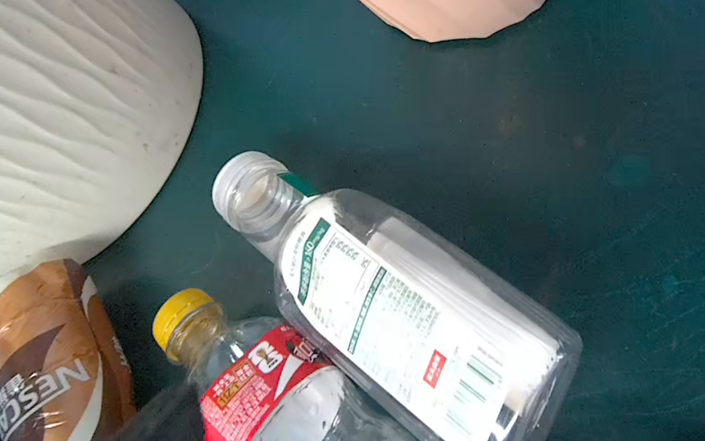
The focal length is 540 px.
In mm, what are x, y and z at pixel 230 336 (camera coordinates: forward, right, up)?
(283, -54, -47)

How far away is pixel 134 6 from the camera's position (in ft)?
1.146

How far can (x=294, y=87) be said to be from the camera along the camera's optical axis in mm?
366

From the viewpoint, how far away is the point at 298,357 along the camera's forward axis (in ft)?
0.874

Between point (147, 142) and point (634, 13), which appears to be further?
point (147, 142)

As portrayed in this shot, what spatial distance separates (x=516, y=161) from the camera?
0.282 metres

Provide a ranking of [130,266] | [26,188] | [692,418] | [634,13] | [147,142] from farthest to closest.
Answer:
1. [130,266]
2. [147,142]
3. [26,188]
4. [634,13]
5. [692,418]

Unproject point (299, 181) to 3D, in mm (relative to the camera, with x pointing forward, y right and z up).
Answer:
(308, -27, 23)

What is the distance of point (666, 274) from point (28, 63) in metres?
0.324

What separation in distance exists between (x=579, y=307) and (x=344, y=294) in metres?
0.110

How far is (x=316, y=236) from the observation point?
0.255m

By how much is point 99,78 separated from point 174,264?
0.115m

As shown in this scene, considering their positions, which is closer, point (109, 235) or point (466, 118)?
point (466, 118)

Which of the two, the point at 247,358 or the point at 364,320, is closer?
the point at 364,320

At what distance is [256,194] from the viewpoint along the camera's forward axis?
30.7cm

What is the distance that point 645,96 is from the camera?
0.256 meters

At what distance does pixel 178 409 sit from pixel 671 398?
0.207 meters

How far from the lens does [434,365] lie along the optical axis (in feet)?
0.713

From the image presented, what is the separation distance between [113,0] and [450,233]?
0.775 ft

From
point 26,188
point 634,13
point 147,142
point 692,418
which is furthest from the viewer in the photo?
point 147,142

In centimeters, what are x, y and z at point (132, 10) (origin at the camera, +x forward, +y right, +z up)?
(34.8, -13.5, 12.5)

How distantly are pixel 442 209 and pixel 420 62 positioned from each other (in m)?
0.091

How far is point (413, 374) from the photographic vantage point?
0.223 meters
